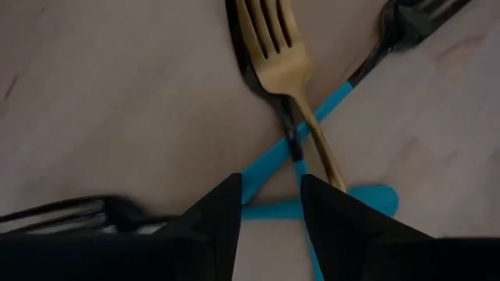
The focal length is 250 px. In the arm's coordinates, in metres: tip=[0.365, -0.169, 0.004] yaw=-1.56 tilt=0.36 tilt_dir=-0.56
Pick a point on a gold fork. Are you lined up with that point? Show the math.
Gold fork: pixel (273, 47)
Going straight down, the gripper lands at: (271, 184)
Gap right in the picture ≈ 0.000 m
Gap up in the picture ≈ 0.060 m
Picture right, in the arm's axes = (cos(yaw), sin(yaw)) = (cos(-1.56), sin(-1.56)) = (0.011, -1.000)
Picture up, in the arm's axes = (-sin(yaw), cos(yaw)) = (1.000, 0.011)
Move = gap right × picture right + gap up × picture up = 0.000 × (0.011, -1.000) + 0.060 × (1.000, 0.011) = (0.060, 0.001) m
Target = tip + move = (0.365, -0.169) + (0.060, 0.001) = (0.425, -0.168) m
Distance to move = √(0.060² + 0.001²) = 0.060 m
Lined up (within 0.02 m)? 0.060 ≥ 0.02, so no
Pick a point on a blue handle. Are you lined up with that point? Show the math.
Blue handle: pixel (269, 210)
Going straight down, the gripper lands at: (271, 184)
Gap right in the picture ≈ -0.001 m
Gap up in the picture ≈ -0.011 m
Picture right, in the arm's axes = (cos(yaw), sin(yaw)) = (cos(-1.56), sin(-1.56)) = (0.011, -1.000)
Picture up, in the arm's axes = (-sin(yaw), cos(yaw)) = (1.000, 0.011)
Move = gap right × picture right + gap up × picture up = -0.001 × (0.011, -1.000) + (-0.011) × (1.000, 0.011) = (-0.011, 0.001) m
Target = tip + move = (0.365, -0.169) + (-0.011, 0.001) = (0.354, -0.168) m
Distance to move = √((-0.011)² + 0.001²) = 0.011 m
Lined up (within 0.02 m)? 0.011 < 0.02, so yes
